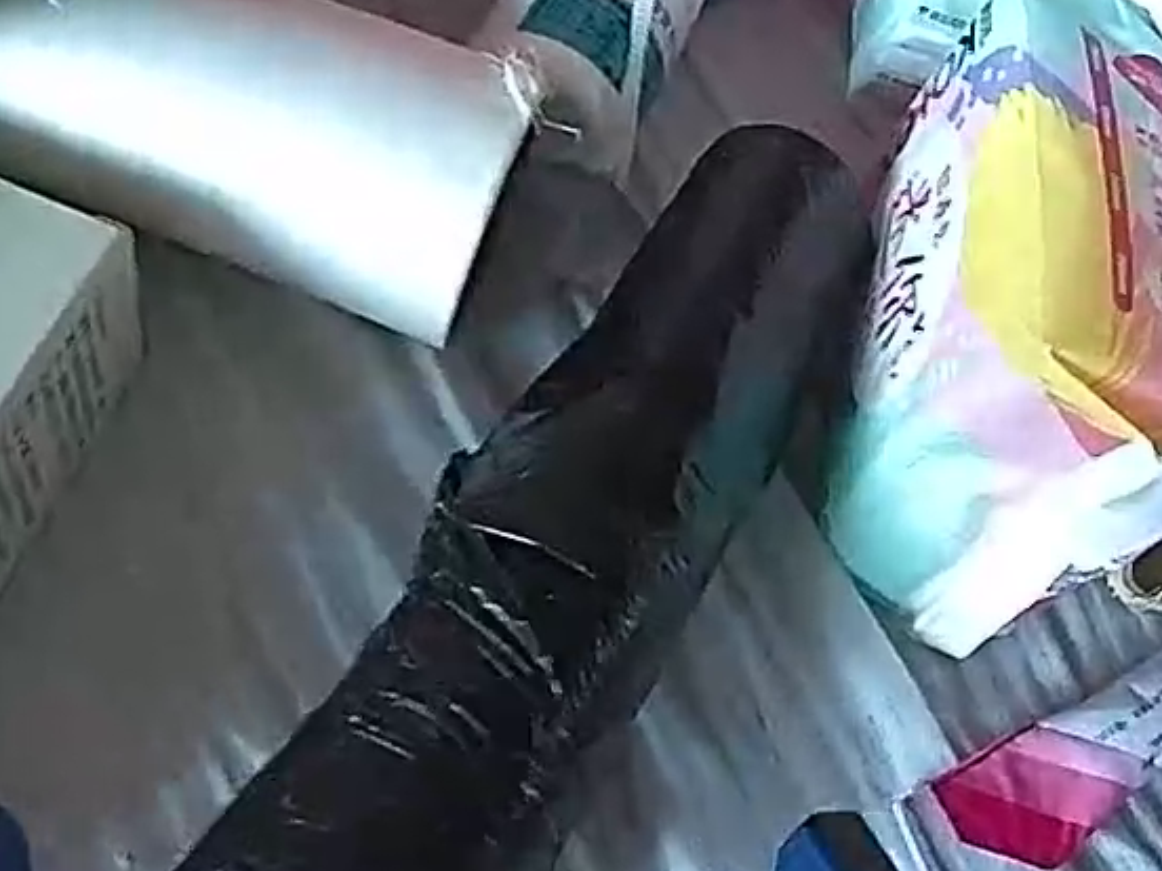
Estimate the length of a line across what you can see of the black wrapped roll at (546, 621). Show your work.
Actual span ~ 3.8 cm
Opposite edges: (419, 535), (651, 692)
Apparent span = sqrt((651 - 419)**2 + (692 - 535)**2) = 280 px
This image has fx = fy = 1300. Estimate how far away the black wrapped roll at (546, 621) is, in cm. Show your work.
Depth = focal length * actual span / apparent span = 1300 * 3.8 / 280 = 17.6 cm
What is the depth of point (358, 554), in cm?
19.7
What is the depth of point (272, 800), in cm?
15.4
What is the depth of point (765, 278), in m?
0.18
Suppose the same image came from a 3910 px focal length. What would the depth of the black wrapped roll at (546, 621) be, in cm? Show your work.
Depth = focal length * actual span / apparent span = 3910 * 3.8 / 280 = 53.1 cm
